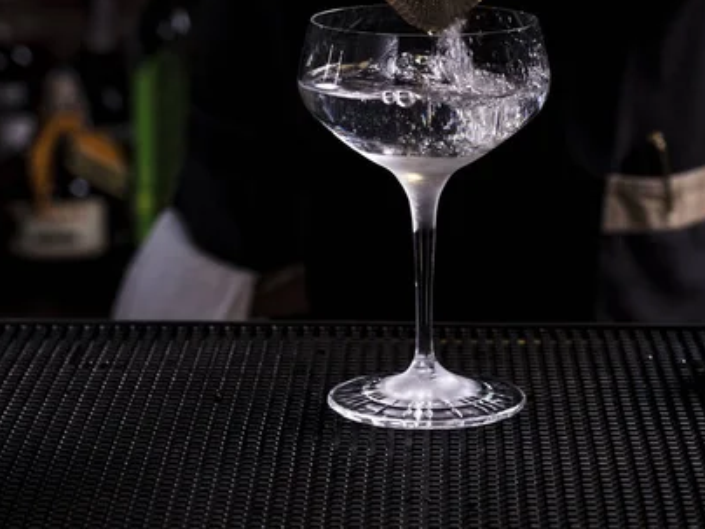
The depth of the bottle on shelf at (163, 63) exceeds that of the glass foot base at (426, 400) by 83 cm.
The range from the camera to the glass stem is 96 cm.
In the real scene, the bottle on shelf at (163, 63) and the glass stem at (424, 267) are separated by 82 cm, point to point.
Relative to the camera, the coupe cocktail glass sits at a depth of 93 cm.
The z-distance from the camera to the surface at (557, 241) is 131 cm.
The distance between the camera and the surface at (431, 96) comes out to 93 cm.
